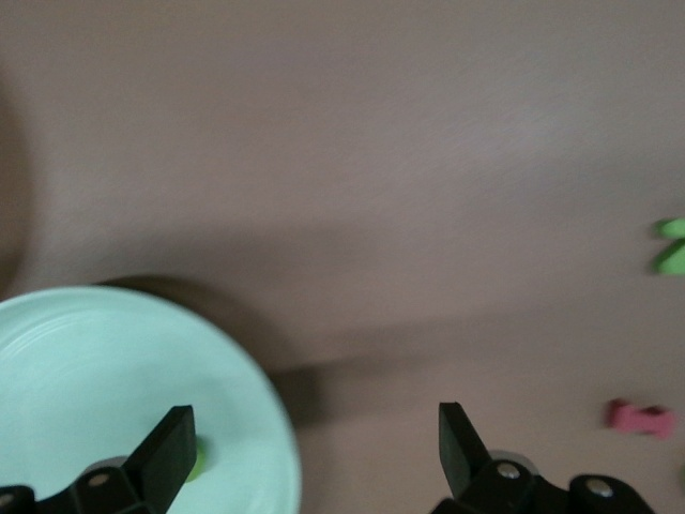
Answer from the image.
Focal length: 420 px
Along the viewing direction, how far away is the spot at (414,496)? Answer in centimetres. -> approx. 23.6 cm
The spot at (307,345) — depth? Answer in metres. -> approx. 0.222 m
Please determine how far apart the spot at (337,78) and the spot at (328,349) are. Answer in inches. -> approx. 5.5 in
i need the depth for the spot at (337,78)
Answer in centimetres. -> approx. 20.4 cm
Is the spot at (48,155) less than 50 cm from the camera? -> yes
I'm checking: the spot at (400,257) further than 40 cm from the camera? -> no
